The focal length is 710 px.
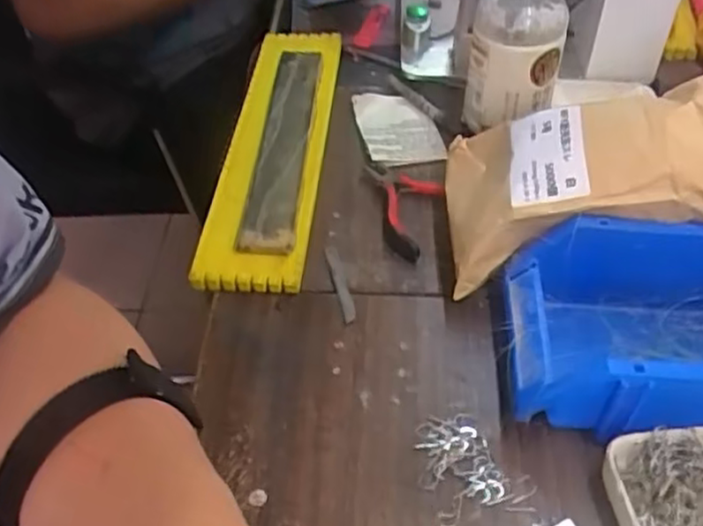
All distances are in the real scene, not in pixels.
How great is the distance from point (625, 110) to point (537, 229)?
9.7 cm

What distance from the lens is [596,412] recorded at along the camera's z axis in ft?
1.343

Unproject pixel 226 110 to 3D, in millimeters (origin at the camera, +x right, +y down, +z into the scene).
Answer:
(-152, -185, 856)

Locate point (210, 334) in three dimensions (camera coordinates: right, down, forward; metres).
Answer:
(-0.098, 0.049, 0.490)

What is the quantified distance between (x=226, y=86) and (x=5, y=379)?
624 mm

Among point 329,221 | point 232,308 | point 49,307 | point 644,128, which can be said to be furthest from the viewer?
point 329,221

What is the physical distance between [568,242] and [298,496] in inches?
9.18

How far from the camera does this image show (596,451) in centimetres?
42.3

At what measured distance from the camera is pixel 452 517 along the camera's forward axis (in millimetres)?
401

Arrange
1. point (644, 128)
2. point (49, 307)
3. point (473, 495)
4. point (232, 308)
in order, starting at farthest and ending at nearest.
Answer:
point (232, 308) → point (644, 128) → point (473, 495) → point (49, 307)

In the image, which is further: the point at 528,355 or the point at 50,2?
the point at 50,2

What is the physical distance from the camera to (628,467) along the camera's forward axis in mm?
403

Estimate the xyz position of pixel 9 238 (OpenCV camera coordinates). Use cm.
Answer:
(-15.9, -1.1, 32.7)

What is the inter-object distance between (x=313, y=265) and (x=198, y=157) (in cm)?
38.1

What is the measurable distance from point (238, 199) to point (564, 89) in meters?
0.349

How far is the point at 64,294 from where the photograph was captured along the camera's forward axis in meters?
0.346

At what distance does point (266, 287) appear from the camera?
51.2 centimetres

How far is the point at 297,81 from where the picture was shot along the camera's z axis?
0.678 meters

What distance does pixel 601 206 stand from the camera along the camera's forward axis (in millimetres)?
451

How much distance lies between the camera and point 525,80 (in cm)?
58.7

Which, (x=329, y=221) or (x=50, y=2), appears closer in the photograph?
(x=329, y=221)

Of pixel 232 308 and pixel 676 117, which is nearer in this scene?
pixel 676 117

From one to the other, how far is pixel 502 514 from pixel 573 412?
0.074 m
